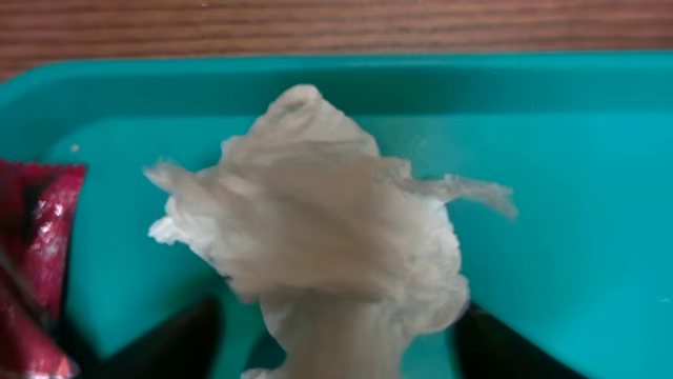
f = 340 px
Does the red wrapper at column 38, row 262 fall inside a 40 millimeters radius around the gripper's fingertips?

no

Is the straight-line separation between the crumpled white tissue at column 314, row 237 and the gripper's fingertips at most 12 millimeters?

no

